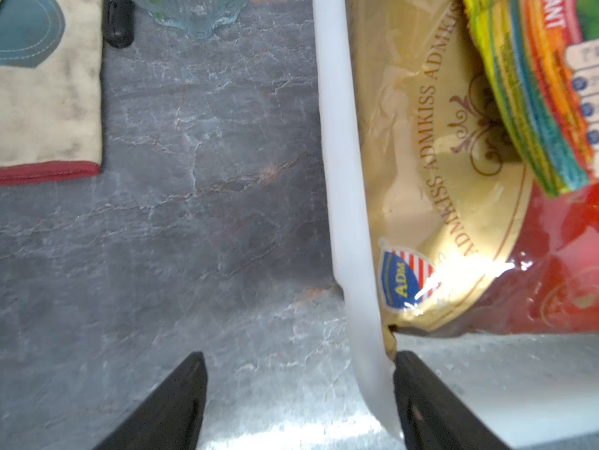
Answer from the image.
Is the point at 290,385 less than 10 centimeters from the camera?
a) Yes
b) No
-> b
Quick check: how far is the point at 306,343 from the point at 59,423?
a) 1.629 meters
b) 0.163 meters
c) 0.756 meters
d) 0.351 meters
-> b
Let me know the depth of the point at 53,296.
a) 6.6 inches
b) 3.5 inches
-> a
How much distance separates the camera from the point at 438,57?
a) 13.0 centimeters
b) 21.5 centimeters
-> a
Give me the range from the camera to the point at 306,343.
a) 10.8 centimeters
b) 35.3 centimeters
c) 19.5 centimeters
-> c
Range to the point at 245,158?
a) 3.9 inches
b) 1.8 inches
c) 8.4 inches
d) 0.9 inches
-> c
